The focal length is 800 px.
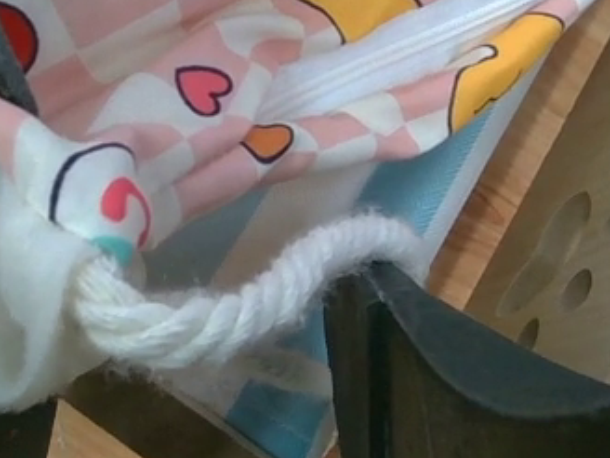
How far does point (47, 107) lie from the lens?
0.107m

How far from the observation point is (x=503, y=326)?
0.202 meters

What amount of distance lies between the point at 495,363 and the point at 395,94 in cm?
7.8

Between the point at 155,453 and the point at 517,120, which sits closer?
the point at 155,453

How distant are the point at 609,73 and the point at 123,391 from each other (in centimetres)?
17.5

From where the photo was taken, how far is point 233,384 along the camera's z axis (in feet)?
0.520

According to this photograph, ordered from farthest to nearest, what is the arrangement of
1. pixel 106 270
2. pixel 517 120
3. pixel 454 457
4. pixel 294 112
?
pixel 517 120, pixel 294 112, pixel 106 270, pixel 454 457

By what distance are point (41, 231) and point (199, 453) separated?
0.080 metres

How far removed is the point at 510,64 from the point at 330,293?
6.8 cm

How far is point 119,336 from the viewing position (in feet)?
0.268

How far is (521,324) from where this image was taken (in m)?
0.191

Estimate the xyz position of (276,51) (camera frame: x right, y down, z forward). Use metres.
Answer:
(-0.005, -0.030, 0.132)

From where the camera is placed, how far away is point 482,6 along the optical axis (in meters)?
0.159

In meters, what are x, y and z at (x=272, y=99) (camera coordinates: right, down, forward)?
(-0.006, -0.022, 0.133)

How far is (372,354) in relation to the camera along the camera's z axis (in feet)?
0.311

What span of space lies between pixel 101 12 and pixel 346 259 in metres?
0.050

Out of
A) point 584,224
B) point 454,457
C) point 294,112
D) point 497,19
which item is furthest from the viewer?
point 584,224

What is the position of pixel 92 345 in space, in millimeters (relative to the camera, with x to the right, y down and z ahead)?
(-23, 12, 85)

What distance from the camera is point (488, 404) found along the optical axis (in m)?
0.066

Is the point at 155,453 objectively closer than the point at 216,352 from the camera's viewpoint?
No

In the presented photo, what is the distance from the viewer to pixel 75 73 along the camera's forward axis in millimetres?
108

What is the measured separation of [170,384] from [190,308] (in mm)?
74

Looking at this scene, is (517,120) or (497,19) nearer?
(497,19)
